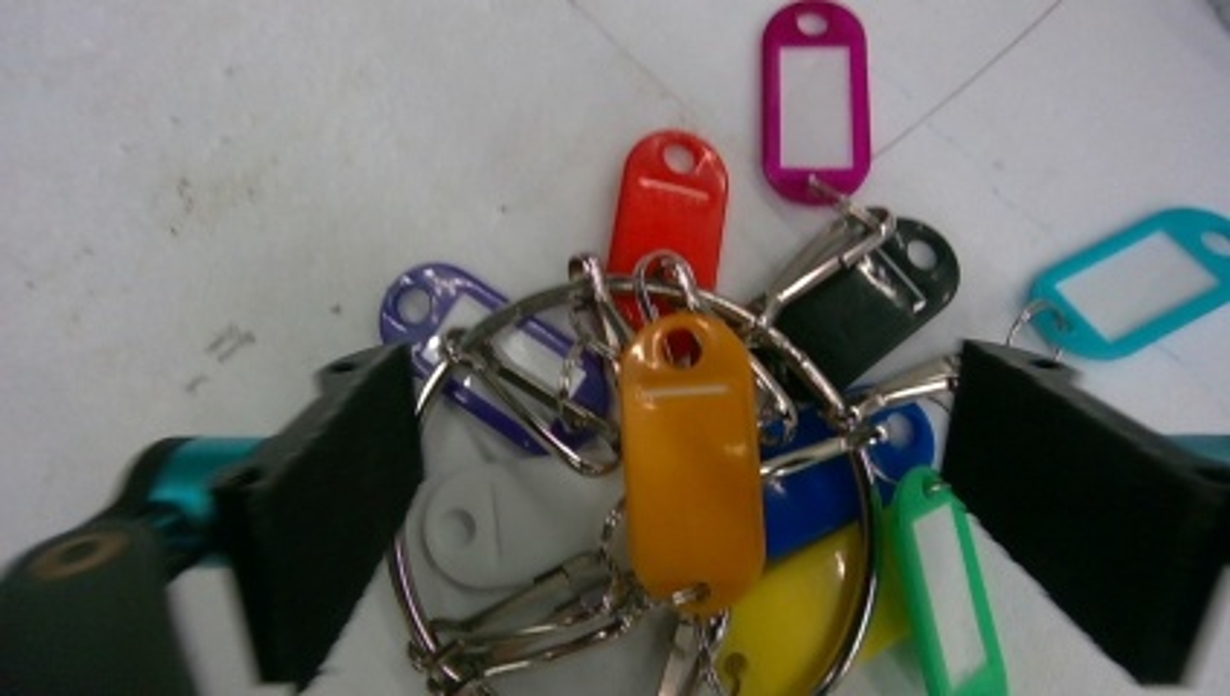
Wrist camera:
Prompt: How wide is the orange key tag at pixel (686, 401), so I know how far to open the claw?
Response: 2.1 cm

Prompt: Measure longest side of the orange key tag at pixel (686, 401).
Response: 4.8 cm

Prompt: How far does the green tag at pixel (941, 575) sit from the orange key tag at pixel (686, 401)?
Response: 5.4 cm

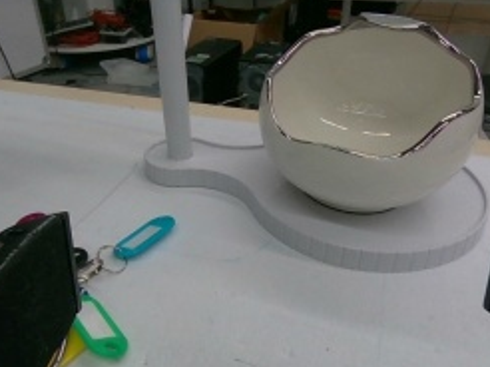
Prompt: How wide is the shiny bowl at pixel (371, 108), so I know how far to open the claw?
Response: 12.8 cm

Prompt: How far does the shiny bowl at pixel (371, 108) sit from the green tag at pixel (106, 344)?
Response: 23.4 cm

